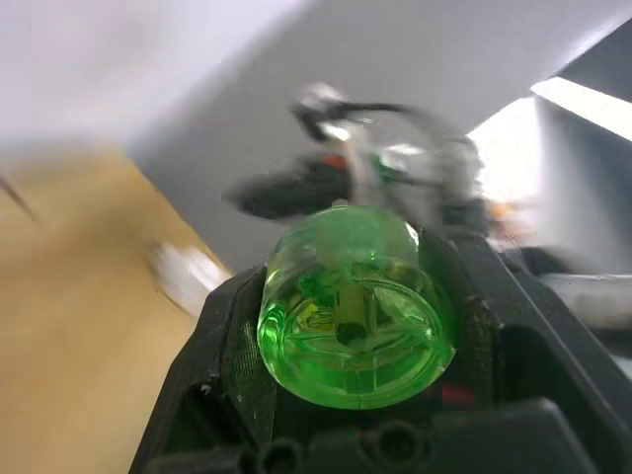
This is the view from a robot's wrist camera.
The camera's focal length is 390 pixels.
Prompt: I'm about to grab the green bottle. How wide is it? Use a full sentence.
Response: The width across the green bottle works out to 4.0 centimeters.

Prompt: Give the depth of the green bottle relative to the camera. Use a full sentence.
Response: Looking through the camera, the green bottle is about 9.0 centimeters away.

